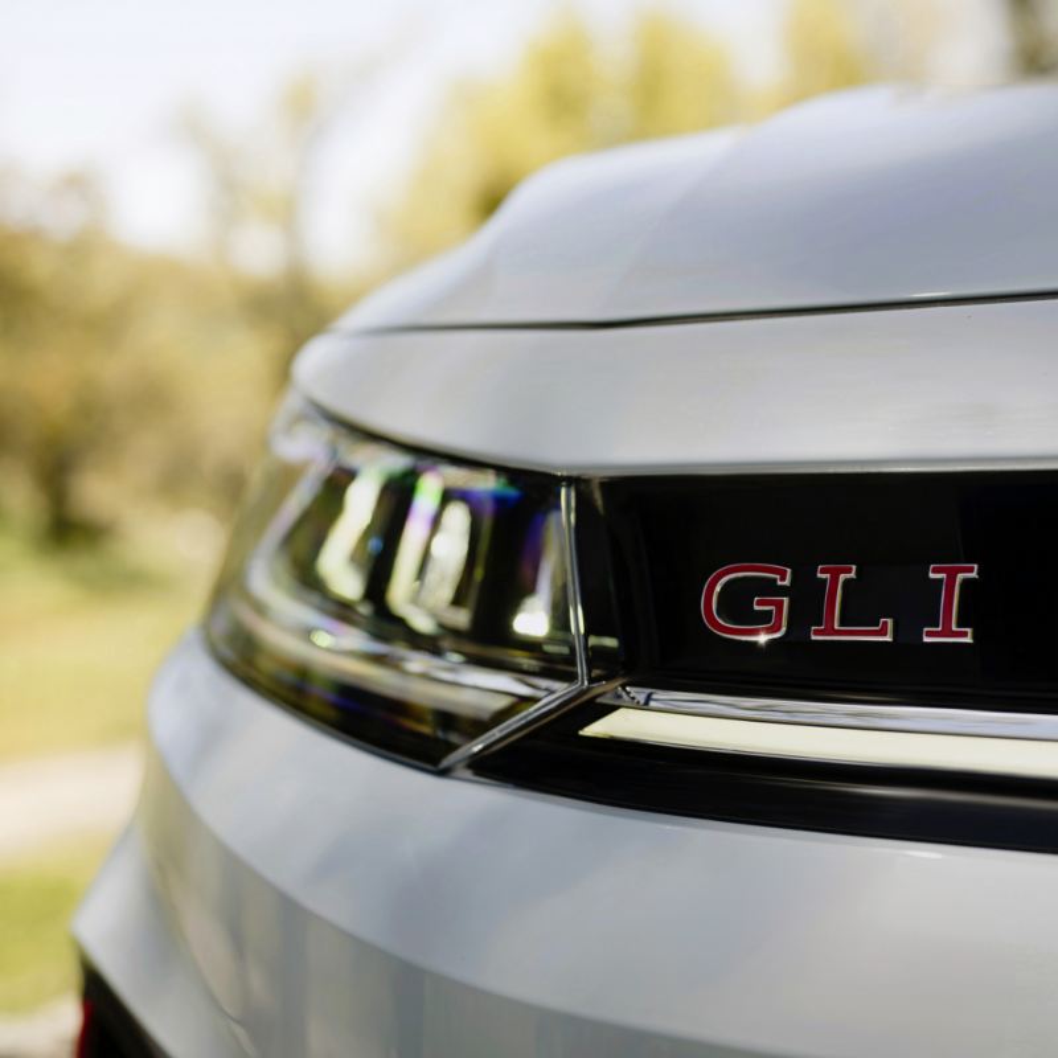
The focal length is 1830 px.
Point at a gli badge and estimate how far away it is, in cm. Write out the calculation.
Location: (829, 605)
Edge pixels: (702, 602), (956, 607)
Apparent size = √((956 - 702)² + (607 - 602)²) = 254 px
Real size ≈ 12.8 cm
Distance from the camera = focal length × real size / apparent size = 1830 × 12.8 / 254 = 92.2 cm
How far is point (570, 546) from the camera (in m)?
0.971
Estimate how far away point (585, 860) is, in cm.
90.7
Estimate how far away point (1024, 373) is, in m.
0.889
